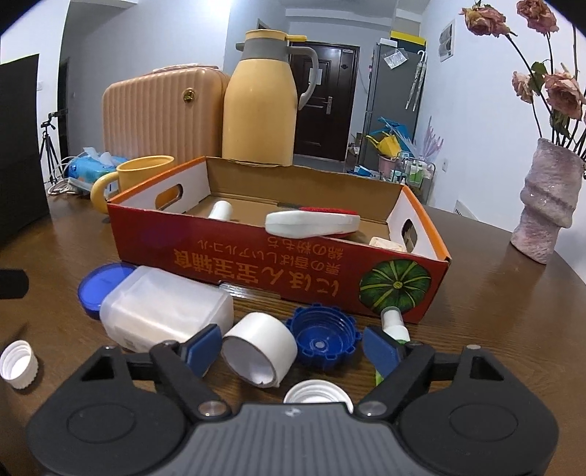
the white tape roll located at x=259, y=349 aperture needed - 4.2 cm
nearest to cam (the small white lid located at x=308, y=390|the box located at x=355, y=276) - The small white lid
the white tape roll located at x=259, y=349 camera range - 14.5 cm
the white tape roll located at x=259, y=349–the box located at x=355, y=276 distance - 10.2 cm
